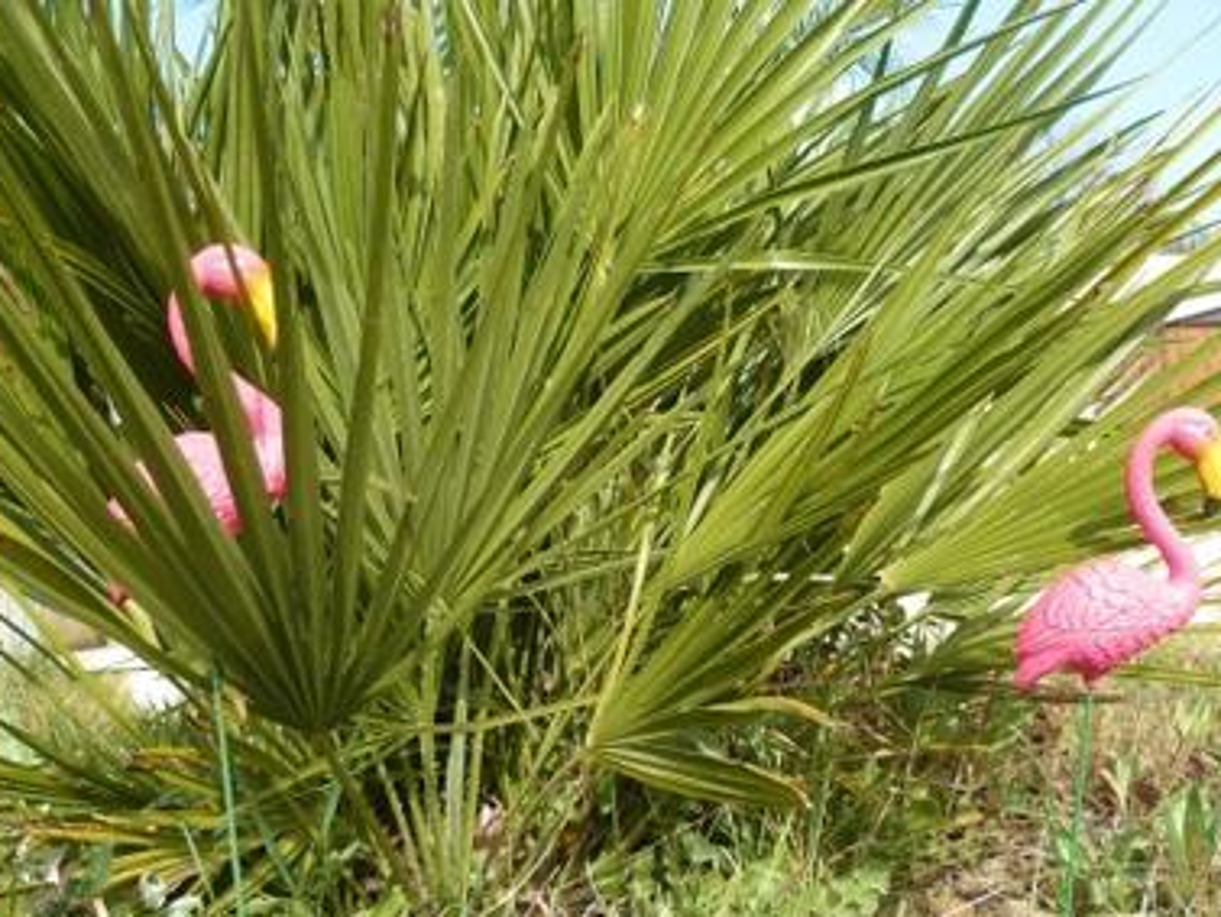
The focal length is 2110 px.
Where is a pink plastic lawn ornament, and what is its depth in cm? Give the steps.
Pixel: (254, 403)
Opposite edges: (221, 529), (238, 244)
Size in pixels = sqrt((238 - 221)^2 + (529 - 244)^2) = 286 px
Real size ≈ 38.0 cm
Distance = focal length * real size / size in pixels = 2110 * 38.0 / 286 = 280.3 cm
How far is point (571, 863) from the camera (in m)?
3.571
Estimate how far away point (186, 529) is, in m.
2.479
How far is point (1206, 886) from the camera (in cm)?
333.6
